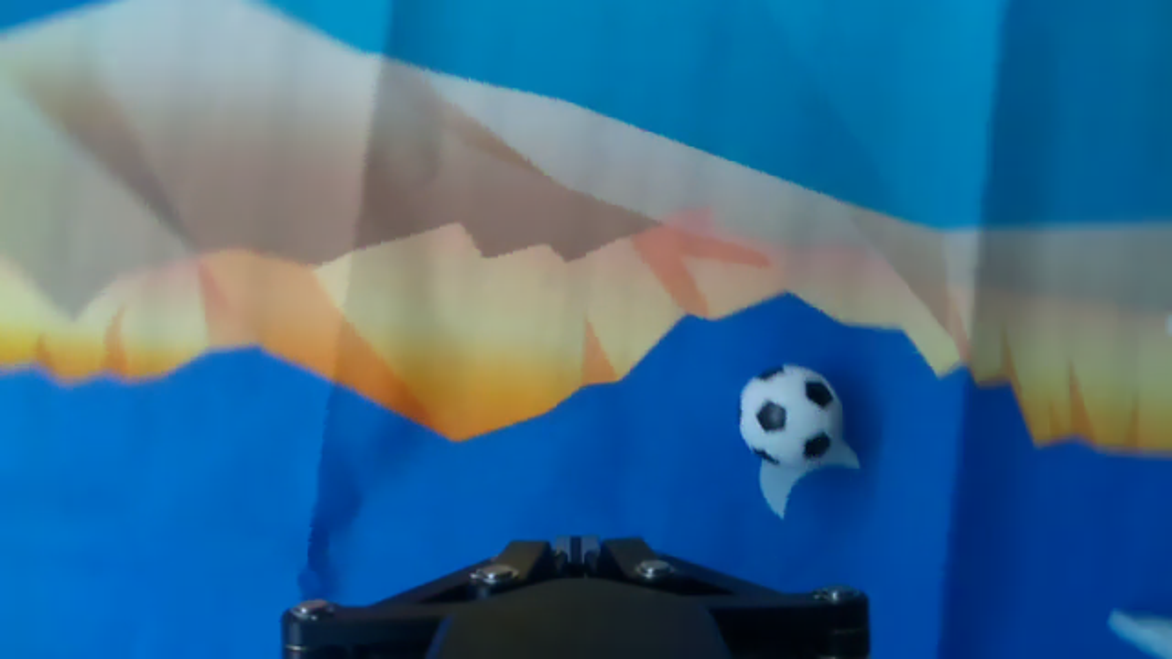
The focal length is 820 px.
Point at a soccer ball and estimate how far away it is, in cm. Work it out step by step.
Pixel: (792, 409)
Opposite edges: (740, 416), (841, 416)
Span in the image = 841 - 740 = 101 px
Real span: about 3.3 cm
Distance = focal length * real span / span in the image = 820 * 3.3 / 101 = 26.8 cm
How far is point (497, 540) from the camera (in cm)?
30.5
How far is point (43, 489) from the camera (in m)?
0.320
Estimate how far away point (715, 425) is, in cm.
30.0
